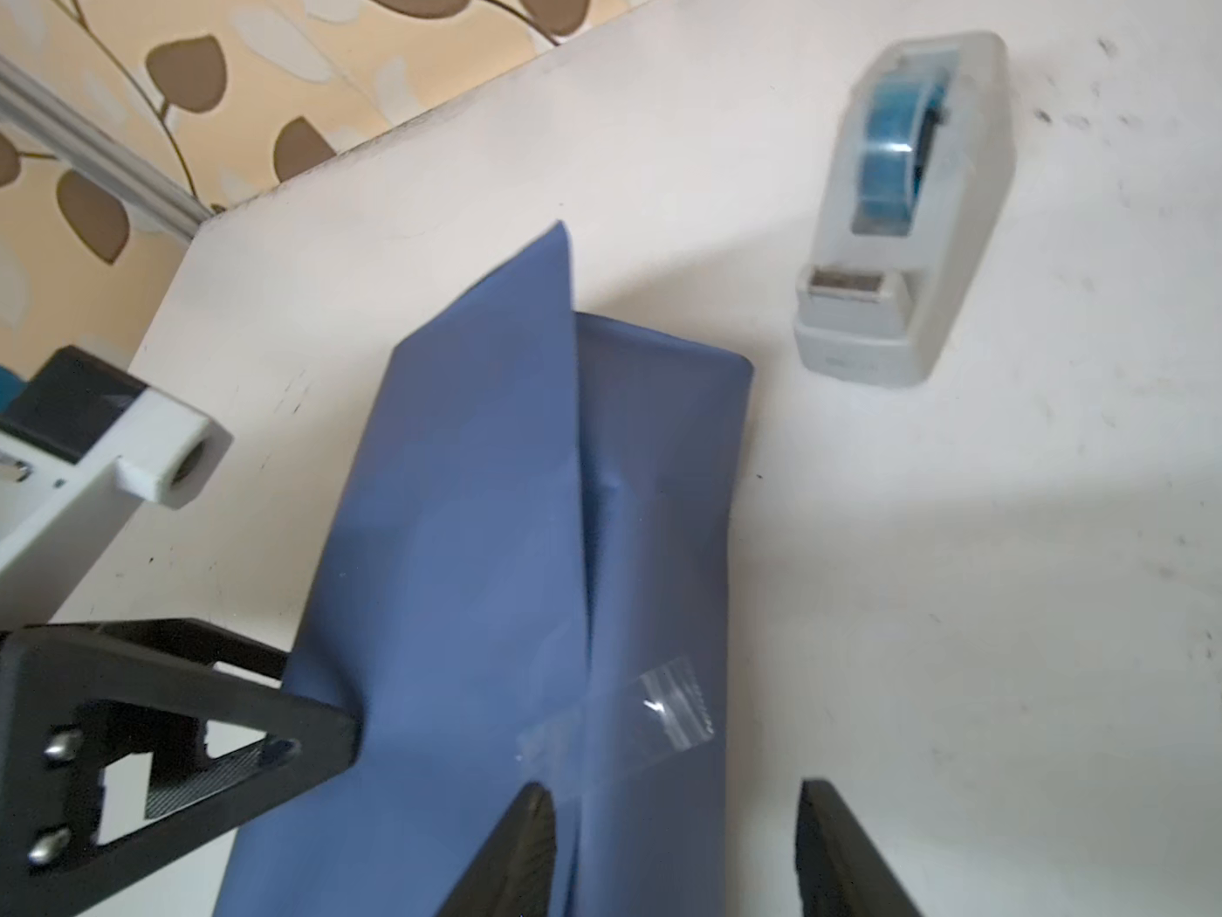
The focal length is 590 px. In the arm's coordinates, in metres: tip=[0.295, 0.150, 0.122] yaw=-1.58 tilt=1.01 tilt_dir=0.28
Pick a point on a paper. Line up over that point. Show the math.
Paper: at (471, 514)
Spot straight below the gripper: (816, 817)
Gap right in the image ≈ -0.082 m
Gap up in the image ≈ 0.078 m
Image right, in the arm's axes = (cos(yaw), sin(yaw)) = (cos(-1.58), sin(-1.58)) = (-0.009, -1.000)
Image up, in the arm's axes = (-sin(yaw), cos(yaw)) = (1.000, -0.009)
Move = gap right · image right + gap up · image up = -0.082 · (-0.009, -1.000) + 0.078 · (1.000, -0.009) = (0.079, 0.081) m
Target = tip + move = (0.295, 0.150) + (0.079, 0.081) = (0.374, 0.231) m
Distance to move = √(0.079² + 0.081²) = 0.113 m
Already lined up (within 0.02 m)? 0.113 ≥ 0.02, so no
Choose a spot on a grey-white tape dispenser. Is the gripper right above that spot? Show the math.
Grey-white tape dispenser: at (897, 215)
Spot straight below the gripper: (816, 817)
Gap right in the image ≈ 0.059 m
Gap up in the image ≈ 0.179 m
Image right, in the arm's axes = (cos(yaw), sin(yaw)) = (cos(-1.58), sin(-1.58)) = (-0.009, -1.000)
Image up, in the arm's axes = (-sin(yaw), cos(yaw)) = (1.000, -0.009)
Move = gap right · image right + gap up · image up = 0.059 · (-0.009, -1.000) + 0.179 · (1.000, -0.009) = (0.178, -0.061) m
Target = tip + move = (0.295, 0.150) + (0.178, -0.061) = (0.473, 0.089) m
Distance to move = √(0.178² + (-0.061)²) = 0.188 m
Lined up (within 0.02 m)? 0.188 ≥ 0.02, so no
